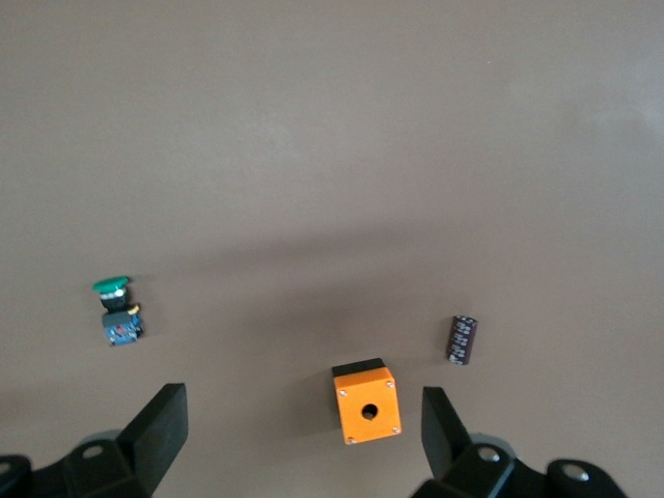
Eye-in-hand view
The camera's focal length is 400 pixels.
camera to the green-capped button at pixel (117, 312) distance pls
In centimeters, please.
Approximately 47.7 cm
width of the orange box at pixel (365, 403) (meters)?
Approximately 0.076 m
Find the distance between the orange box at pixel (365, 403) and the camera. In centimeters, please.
Approximately 49.5 cm
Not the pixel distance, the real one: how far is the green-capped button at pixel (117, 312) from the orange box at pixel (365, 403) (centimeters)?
Approximately 31.9 cm
